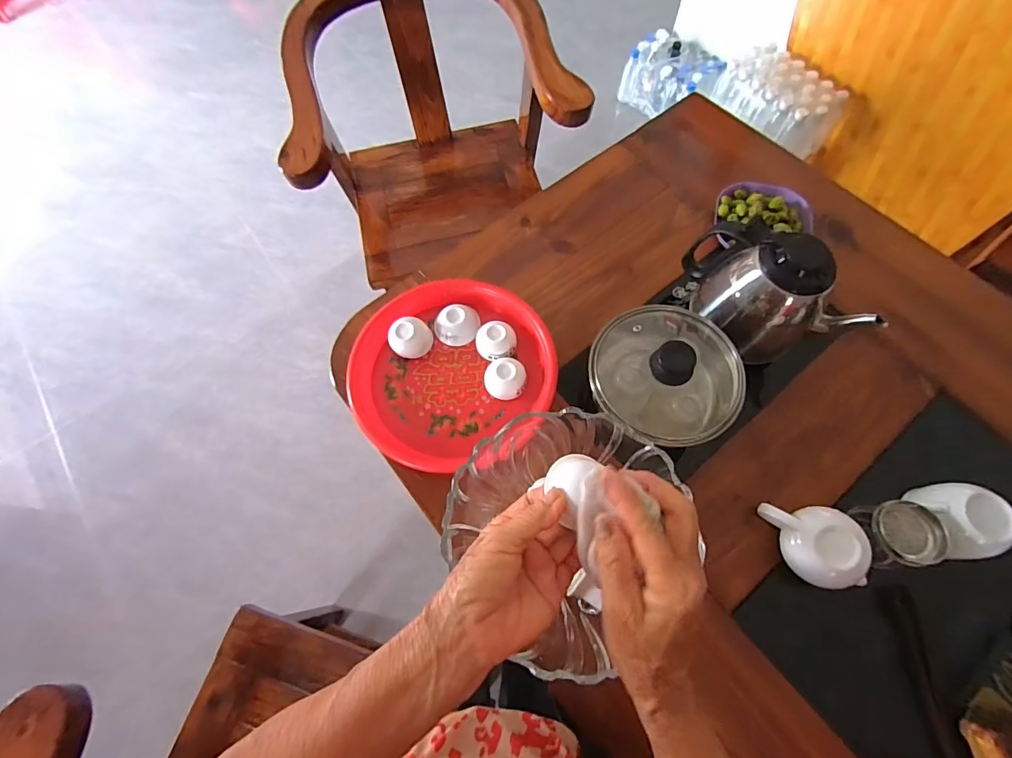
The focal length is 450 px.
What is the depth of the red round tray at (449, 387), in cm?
57.8
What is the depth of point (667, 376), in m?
0.449
